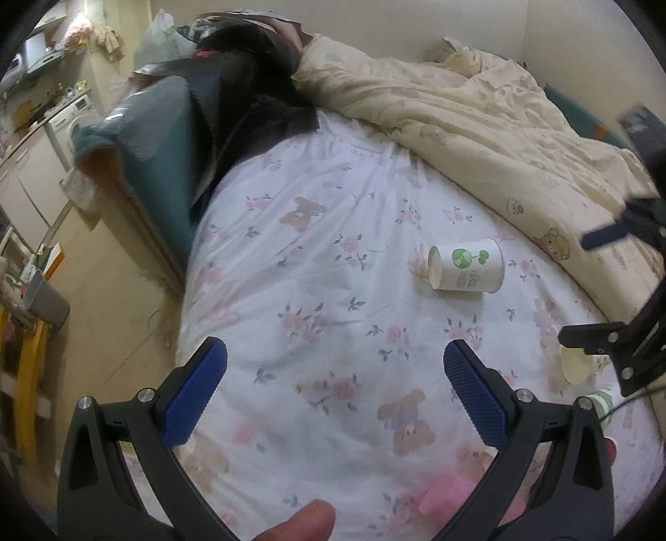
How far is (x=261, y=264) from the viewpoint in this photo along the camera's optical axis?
289 millimetres

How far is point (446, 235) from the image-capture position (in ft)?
1.129

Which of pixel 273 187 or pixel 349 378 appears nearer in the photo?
pixel 349 378

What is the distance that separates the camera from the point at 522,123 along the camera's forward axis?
517 mm

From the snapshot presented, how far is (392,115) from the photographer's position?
470mm

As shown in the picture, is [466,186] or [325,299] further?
[466,186]

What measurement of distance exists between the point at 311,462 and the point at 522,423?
0.197 m

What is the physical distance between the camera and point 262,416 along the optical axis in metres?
0.197

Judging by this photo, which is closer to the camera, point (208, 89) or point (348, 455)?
point (348, 455)

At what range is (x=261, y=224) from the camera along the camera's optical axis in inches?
12.70

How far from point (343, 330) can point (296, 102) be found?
68.2cm

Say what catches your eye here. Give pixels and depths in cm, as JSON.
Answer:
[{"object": "floral bedsheet", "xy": [325, 258], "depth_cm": 30.4}]

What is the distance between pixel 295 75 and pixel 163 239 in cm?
68.8

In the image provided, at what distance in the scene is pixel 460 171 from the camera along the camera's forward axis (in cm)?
39.2

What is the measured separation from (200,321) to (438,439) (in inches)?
10.61

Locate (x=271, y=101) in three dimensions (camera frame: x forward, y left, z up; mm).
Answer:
(626, 185, 488)

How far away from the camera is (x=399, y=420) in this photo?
0.205 meters

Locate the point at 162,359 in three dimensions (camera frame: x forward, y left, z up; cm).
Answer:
(67.6, 57.6, -30.8)
